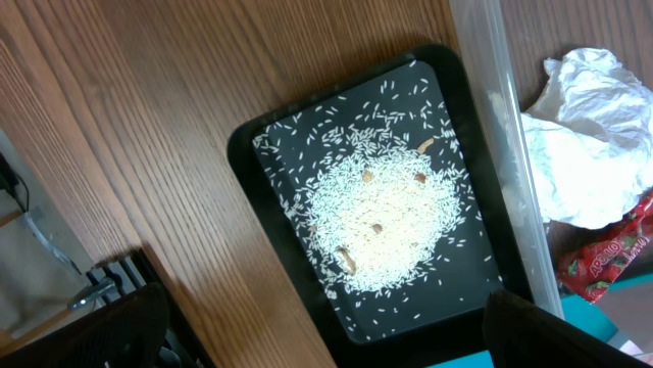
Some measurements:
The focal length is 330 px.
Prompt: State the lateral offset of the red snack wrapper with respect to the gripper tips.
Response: Close to 0.223 m right.

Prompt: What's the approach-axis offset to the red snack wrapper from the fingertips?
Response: The red snack wrapper is 0.150 m ahead.

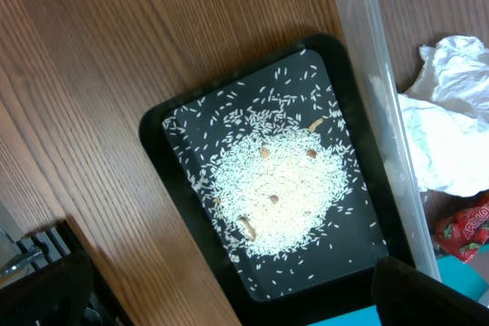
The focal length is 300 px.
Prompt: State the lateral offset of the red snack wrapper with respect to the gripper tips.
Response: Close to 0.220 m right.

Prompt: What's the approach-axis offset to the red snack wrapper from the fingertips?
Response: The red snack wrapper is 0.152 m ahead.

